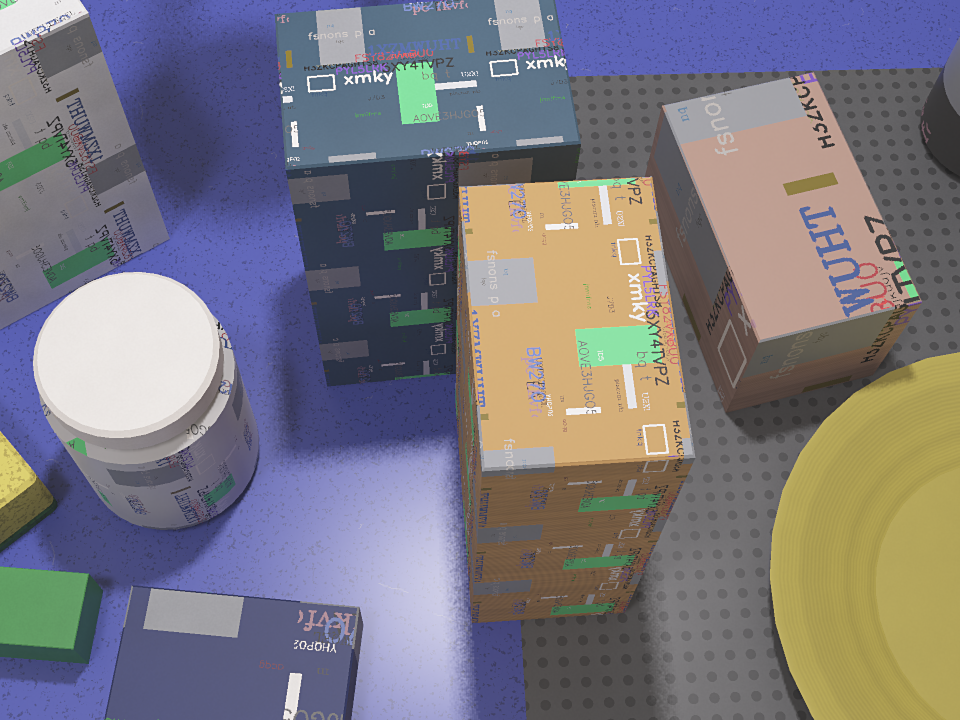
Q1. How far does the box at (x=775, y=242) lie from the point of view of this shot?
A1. Estimated at 0.548 m.

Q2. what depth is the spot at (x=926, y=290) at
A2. It's about 0.621 m away.

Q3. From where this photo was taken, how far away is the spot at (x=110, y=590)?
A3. 0.553 m, roughly.

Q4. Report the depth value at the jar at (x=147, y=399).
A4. About 0.480 m from the camera.

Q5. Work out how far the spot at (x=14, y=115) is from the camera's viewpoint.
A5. Maybe 0.500 m.

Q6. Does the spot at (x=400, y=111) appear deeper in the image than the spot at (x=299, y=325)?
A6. no

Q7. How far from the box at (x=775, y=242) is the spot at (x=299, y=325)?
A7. About 0.211 m.

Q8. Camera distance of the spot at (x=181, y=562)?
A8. About 0.559 m from the camera.

